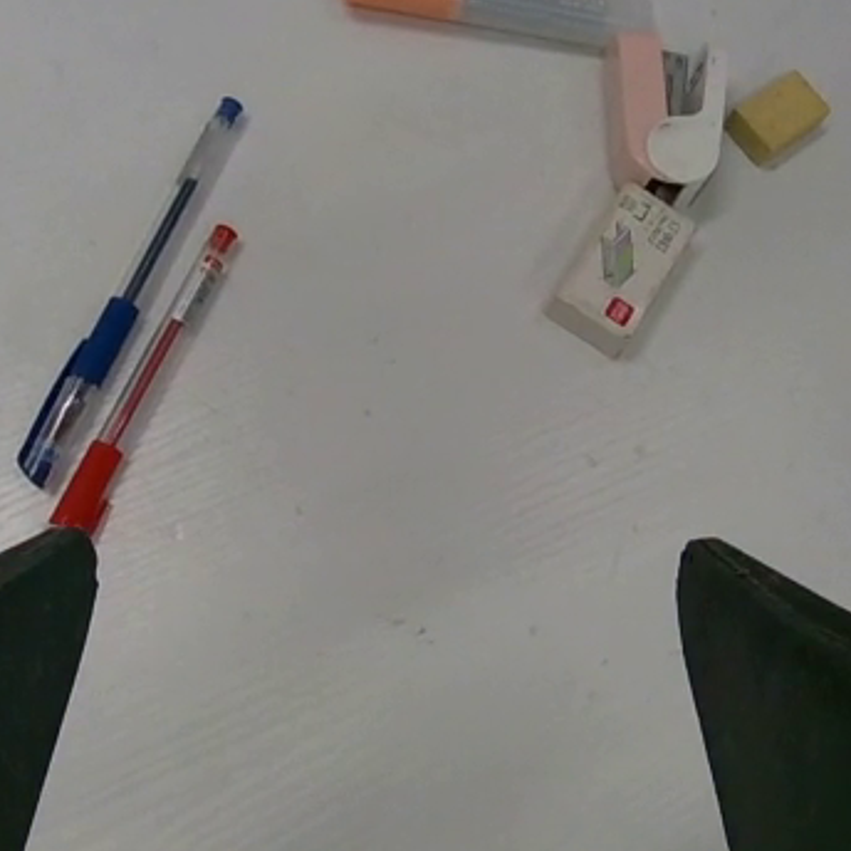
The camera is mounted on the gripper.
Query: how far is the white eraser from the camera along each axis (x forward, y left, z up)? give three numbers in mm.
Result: (328, -73, 64)
